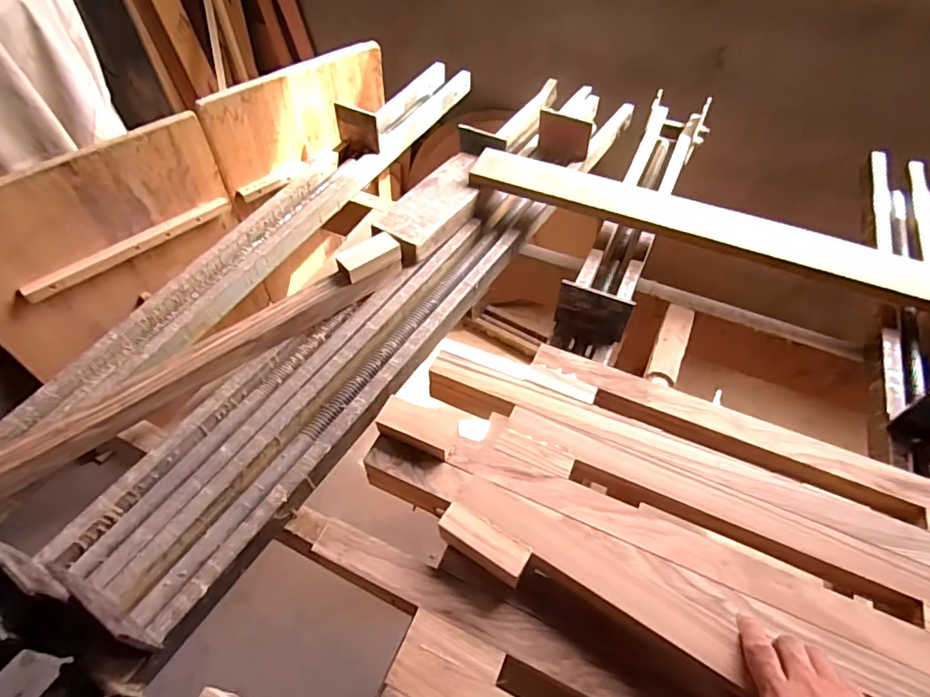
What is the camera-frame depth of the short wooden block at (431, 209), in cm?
99.2
